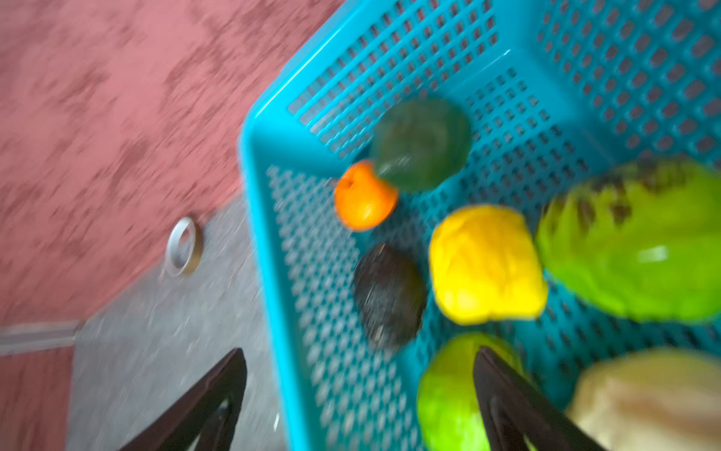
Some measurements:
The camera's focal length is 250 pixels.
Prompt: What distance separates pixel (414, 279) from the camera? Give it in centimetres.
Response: About 18.3 cm

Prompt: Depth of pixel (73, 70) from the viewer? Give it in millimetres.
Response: About 212 mm

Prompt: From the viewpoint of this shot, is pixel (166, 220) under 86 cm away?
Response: Yes

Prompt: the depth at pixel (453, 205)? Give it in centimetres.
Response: About 21.8 cm

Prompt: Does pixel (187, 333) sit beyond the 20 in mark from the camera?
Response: No

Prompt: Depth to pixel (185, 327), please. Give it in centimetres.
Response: About 39.7 cm

